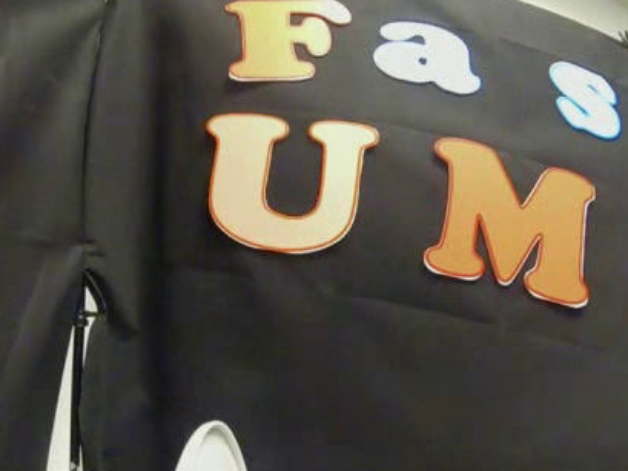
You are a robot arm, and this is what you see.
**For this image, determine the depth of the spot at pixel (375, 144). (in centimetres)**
Approximately 113.2 centimetres.

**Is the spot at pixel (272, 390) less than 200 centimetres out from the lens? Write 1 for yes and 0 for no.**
1

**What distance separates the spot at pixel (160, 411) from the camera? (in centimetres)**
About 112.5 centimetres.

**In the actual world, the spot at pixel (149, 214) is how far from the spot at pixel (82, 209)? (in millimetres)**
Roughly 170 millimetres.

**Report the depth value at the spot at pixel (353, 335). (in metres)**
Approximately 1.050 metres.

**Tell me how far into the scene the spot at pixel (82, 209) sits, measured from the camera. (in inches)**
About 44.1 inches from the camera.

